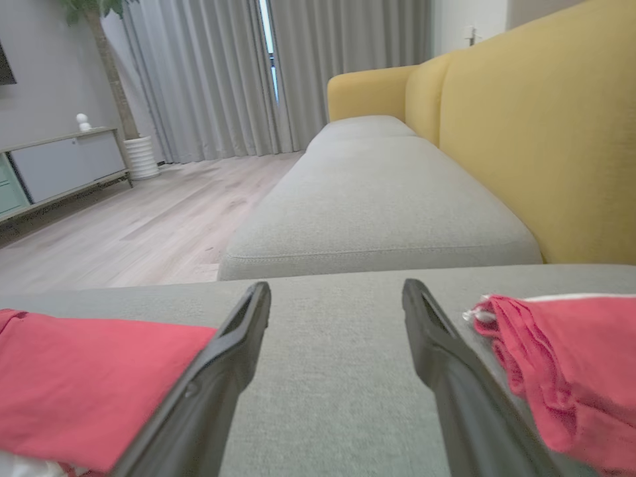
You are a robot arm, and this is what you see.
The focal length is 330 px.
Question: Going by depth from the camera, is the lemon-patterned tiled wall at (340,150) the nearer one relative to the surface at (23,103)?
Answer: Lemon-patterned tiled wall not found.

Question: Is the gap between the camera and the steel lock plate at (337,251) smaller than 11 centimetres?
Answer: Not in frame.

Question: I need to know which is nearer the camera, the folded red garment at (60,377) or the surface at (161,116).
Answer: The folded red garment at (60,377).

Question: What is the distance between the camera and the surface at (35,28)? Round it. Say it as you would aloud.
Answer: Two hundred forty-six centimetres.

